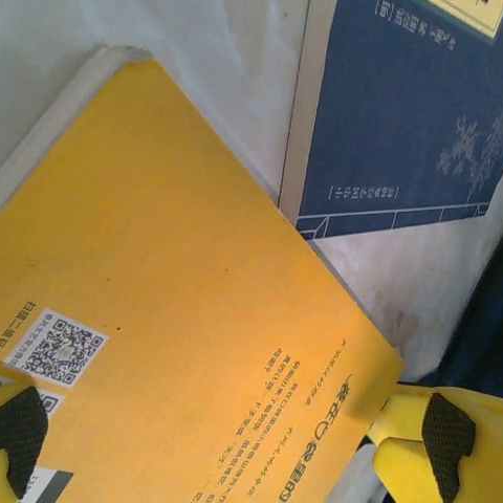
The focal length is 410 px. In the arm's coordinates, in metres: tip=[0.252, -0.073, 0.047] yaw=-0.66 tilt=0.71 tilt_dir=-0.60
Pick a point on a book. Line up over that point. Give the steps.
Book: at (203, 364)
Spot straight below the gripper: (161, 347)
Gap right in the picture ≈ 0.013 m
Gap up in the picture ≈ -0.012 m
Picture right, in the arm's axes = (cos(yaw), sin(yaw)) = (cos(-0.66), sin(-0.66)) = (0.790, -0.613)
Picture up, in the arm's axes = (-sin(yaw), cos(yaw)) = (0.613, 0.790)
Move = gap right * picture right + gap up * picture up = 0.013 * (0.790, -0.613) + (-0.012) * (0.613, 0.790) = (0.003, -0.017) m
Target = tip + move = (0.252, -0.073) + (0.003, -0.017) = (0.255, -0.090) m
Length of the move = sqrt(0.003^2 + (-0.017)^2) = 0.017 m
Already lined up (within 0.02 m)? 0.017 < 0.02, so yes
